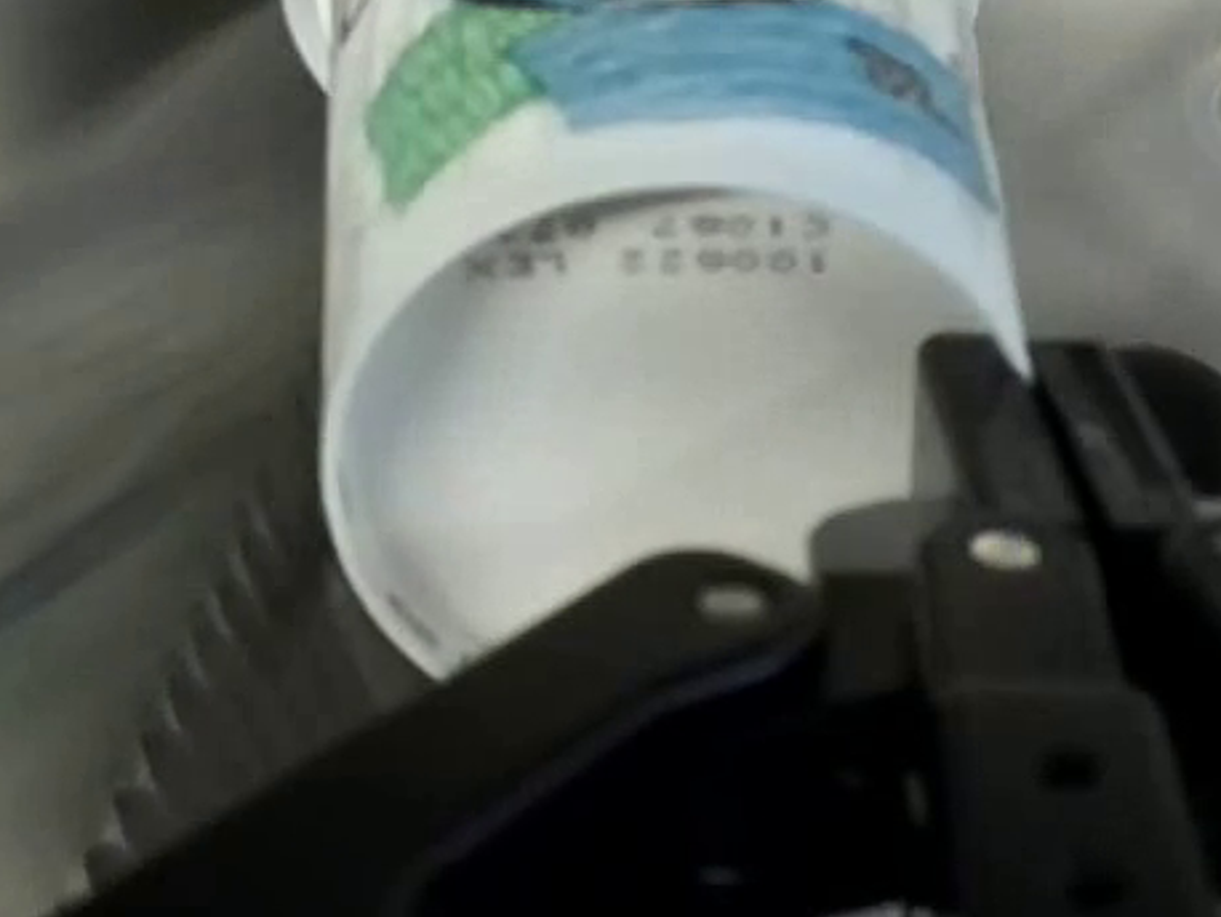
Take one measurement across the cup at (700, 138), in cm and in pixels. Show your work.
Physical size ≈ 6.3 cm
Edges: (332, 174), (980, 111)
Apparent size = √((980 − 332)² + (174 − 111)²) = 651 px
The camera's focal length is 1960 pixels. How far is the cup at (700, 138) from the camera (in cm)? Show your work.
Distance from the camera = focal length × physical size ÷ apparent size = 1960 × 6.3 ÷ 651 = 19.0 cm
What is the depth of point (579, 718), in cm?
10.8
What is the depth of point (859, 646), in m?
0.126
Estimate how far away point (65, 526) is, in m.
0.304
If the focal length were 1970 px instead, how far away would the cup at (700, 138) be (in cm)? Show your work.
Distance from the camera = focal length × physical size ÷ apparent size = 1970 × 6.3 ÷ 651 = 19.1 cm
